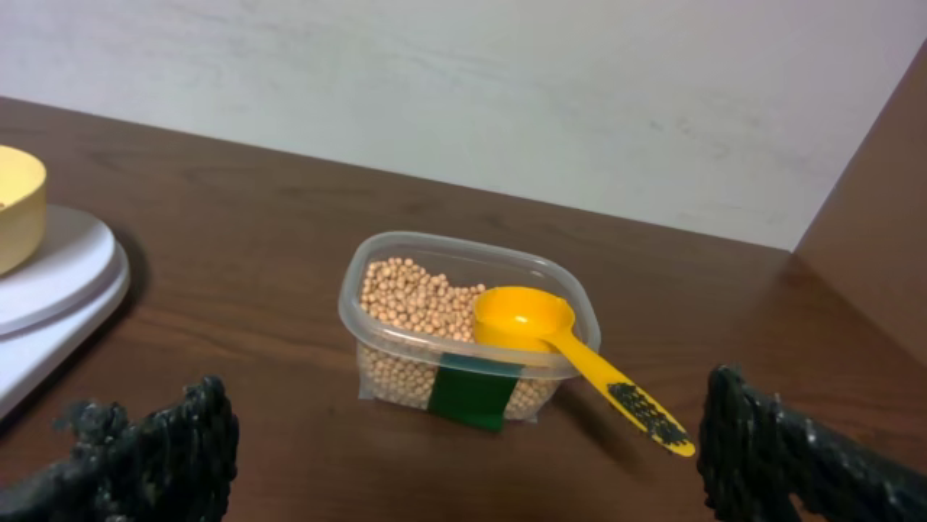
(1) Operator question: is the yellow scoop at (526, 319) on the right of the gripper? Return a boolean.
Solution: True
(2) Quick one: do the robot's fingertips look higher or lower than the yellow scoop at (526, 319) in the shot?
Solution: Lower.
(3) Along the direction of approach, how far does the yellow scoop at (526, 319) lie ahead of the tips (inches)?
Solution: ~7.1 inches.
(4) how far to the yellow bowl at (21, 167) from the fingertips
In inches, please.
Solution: ~13.8 inches.
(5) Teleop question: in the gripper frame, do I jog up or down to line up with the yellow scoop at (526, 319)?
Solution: Down.
